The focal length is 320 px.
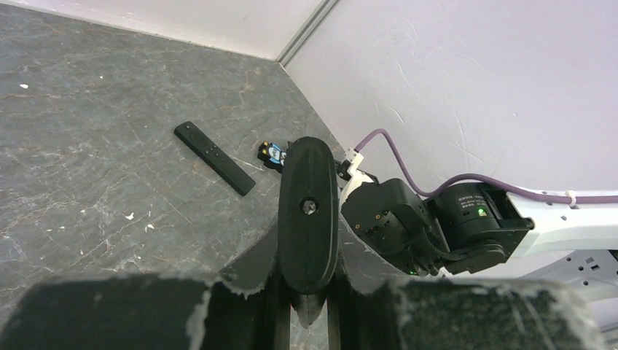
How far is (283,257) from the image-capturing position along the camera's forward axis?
78mm

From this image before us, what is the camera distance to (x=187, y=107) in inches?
21.43

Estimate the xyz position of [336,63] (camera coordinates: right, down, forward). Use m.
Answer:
(0.063, -0.318, 0.887)

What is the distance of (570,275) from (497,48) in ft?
1.651

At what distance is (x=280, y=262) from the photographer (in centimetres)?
7.8

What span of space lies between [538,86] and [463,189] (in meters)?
0.501

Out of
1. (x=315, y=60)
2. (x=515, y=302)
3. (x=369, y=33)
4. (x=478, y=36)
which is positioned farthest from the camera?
(x=315, y=60)

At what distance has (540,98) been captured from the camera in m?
0.661

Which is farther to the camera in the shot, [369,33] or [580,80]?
[369,33]

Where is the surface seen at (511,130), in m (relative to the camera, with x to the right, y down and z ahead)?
(0.441, -0.102, 0.696)

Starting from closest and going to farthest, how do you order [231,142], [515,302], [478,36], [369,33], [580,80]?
[515,302] < [231,142] < [580,80] < [478,36] < [369,33]

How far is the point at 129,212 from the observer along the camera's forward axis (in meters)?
0.369

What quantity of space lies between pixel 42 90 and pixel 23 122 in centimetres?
6.1

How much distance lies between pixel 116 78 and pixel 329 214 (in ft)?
1.727

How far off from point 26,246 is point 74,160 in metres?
0.112

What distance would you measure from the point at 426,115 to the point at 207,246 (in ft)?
2.012

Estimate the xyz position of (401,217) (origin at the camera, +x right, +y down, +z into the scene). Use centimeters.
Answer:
(8.2, 3.9, 29.6)

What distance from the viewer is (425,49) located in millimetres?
762

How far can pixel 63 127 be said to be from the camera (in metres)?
0.375

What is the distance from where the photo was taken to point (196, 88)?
0.593 meters

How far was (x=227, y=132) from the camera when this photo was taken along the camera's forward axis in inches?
22.78

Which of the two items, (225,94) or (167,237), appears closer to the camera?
(167,237)

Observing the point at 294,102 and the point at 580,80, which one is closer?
the point at 580,80
